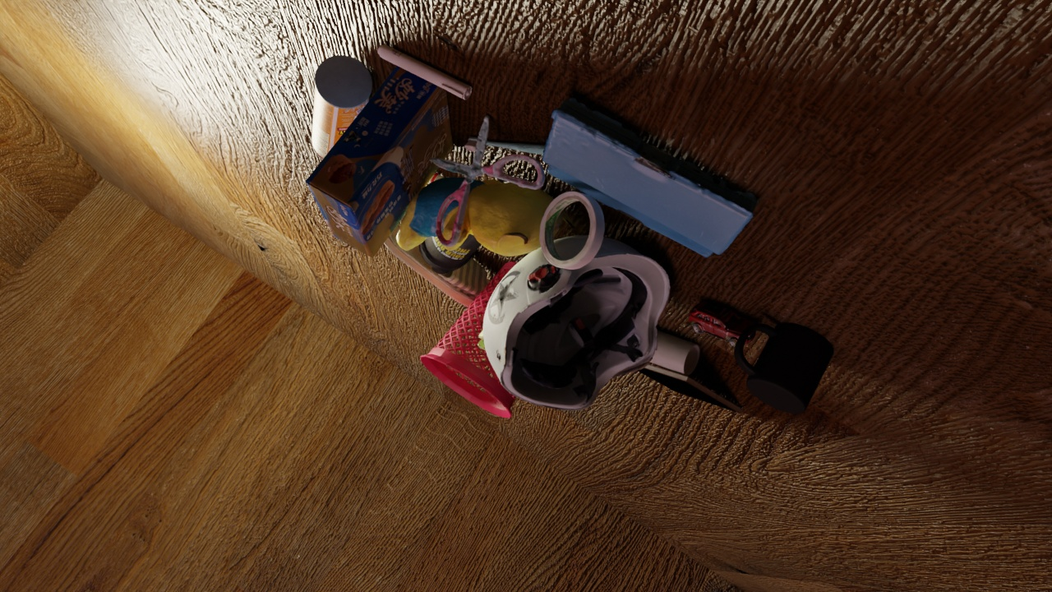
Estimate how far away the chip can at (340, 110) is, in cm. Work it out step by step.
Edges: (328, 58), (322, 157)
Real span across the line of sight ~ 14.5 cm
Span in pixels = sqrt((328 - 322)**2 + (157 - 58)**2) = 99 px
Focal length ~ 750 px
Distance from the camera = focal length * real span / span in pixels = 750 * 14.5 / 99 = 109.8 cm
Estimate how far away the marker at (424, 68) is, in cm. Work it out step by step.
Edges: (377, 48), (471, 94)
Real span across the line of sight ~ 12.7 cm
Span in pixels = sqrt((471 - 377)**2 + (94 - 48)**2) = 105 px
Distance from the camera = focal length * real span / span in pixels = 750 * 12.7 / 105 = 90.7 cm
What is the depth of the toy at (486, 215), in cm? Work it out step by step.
Edges: (404, 211), (540, 221)
Real span across the line of sight ~ 18.2 cm
Span in pixels = sqrt((540 - 404)**2 + (221 - 211)**2) = 136 px
Distance from the camera = focal length * real span / span in pixels = 750 * 18.2 / 136 = 100.4 cm
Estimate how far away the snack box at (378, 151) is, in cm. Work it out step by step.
Edges: (438, 87), (331, 230)
Real span across the line of sight ~ 23.1 cm
Span in pixels = sqrt((438 - 331)**2 + (230 - 87)**2) = 179 px
Distance from the camera = focal length * real span / span in pixels = 750 * 23.1 / 179 = 96.8 cm
